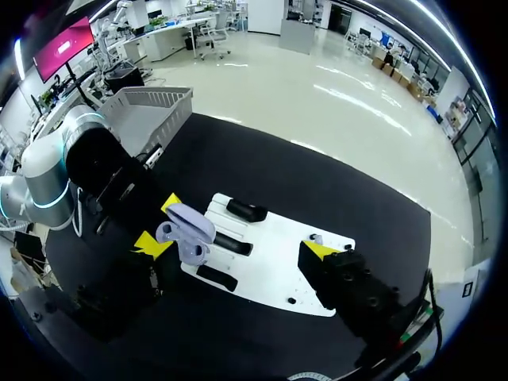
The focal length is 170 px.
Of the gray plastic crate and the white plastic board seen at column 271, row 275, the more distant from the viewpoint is the gray plastic crate.
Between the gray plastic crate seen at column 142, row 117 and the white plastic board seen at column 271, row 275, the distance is 0.554 meters.
